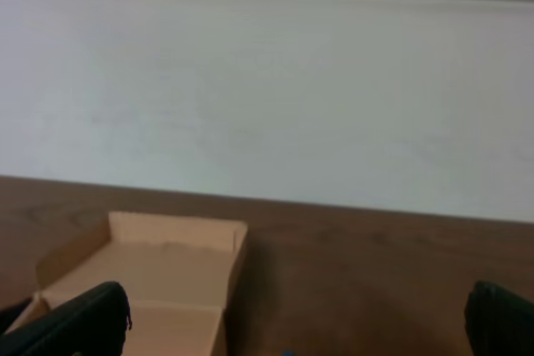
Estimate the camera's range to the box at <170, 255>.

Approx. 44.9 centimeters

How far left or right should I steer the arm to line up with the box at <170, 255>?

16.3 centimeters to the left

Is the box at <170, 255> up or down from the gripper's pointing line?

Down

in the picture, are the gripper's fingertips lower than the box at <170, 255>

Yes

